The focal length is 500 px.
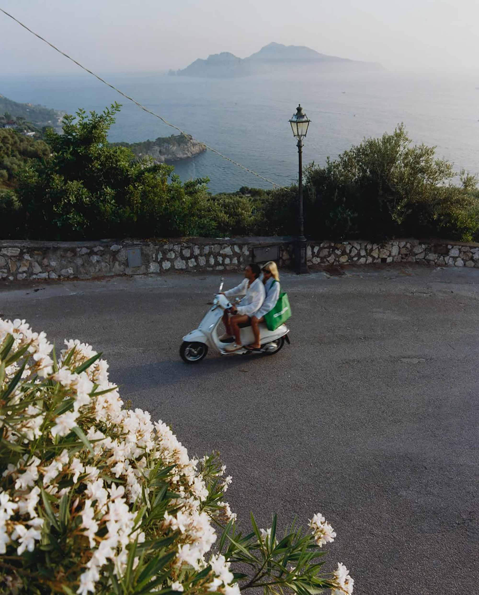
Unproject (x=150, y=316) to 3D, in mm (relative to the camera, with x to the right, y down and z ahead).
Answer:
(-1580, 344, 8930)

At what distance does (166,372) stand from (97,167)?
19.5ft

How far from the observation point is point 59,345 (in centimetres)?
764

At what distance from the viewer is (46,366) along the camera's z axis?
216cm

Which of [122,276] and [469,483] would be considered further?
[122,276]

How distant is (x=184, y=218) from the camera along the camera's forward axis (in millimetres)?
11156

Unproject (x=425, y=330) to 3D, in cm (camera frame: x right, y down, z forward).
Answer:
(320, 57, 869)

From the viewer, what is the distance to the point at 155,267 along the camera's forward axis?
35.3 feet

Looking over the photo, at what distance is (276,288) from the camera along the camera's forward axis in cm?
734

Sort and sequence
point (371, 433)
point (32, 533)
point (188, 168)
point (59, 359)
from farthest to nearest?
1. point (188, 168)
2. point (59, 359)
3. point (371, 433)
4. point (32, 533)

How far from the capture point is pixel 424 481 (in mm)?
5324

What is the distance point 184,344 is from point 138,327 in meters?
1.46

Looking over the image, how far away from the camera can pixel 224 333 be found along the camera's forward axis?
820 centimetres

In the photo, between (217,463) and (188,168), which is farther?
(188,168)

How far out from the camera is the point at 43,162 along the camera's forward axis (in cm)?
1141

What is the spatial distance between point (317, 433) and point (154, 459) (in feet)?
12.4

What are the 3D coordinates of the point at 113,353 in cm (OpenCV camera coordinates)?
(-194, 86, 773)

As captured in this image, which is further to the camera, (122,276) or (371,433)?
(122,276)

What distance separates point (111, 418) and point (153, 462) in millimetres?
322

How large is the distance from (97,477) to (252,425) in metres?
4.15

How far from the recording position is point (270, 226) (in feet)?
40.2

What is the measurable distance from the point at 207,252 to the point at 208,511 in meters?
8.13

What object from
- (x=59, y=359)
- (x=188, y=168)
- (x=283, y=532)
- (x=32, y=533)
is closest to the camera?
(x=32, y=533)
